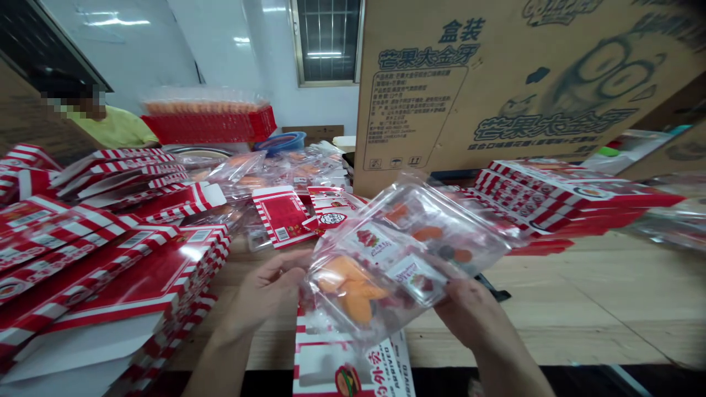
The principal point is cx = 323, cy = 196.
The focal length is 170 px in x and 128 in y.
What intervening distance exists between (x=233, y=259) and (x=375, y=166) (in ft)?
1.645

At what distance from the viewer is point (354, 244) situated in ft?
0.625

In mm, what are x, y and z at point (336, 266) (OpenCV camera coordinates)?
(14, 101, 190)

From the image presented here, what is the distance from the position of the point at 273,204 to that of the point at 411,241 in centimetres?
38.9

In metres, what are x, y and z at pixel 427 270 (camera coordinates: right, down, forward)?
(0.105, 0.098, 0.176)

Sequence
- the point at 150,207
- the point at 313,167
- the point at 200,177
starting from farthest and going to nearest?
the point at 313,167 → the point at 200,177 → the point at 150,207

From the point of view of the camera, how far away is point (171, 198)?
0.446 m

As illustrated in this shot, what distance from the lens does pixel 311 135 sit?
201.1 cm

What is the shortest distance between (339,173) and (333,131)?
1441mm

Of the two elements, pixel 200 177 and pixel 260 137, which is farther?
pixel 260 137

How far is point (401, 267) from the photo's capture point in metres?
0.180

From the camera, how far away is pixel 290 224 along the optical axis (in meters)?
0.471

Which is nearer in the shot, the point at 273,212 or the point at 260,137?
the point at 273,212

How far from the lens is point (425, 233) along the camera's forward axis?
0.181 meters

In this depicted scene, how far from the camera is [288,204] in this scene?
0.499 m

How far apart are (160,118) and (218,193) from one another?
1.823ft

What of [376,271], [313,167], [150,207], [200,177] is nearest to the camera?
[376,271]

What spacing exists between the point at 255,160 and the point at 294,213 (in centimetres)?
30.9

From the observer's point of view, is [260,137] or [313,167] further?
[260,137]

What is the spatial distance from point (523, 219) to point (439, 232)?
348mm

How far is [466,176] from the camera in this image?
21.39 inches

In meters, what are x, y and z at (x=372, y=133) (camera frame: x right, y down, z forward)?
(0.118, -0.205, 0.420)

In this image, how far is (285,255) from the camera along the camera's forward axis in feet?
0.660
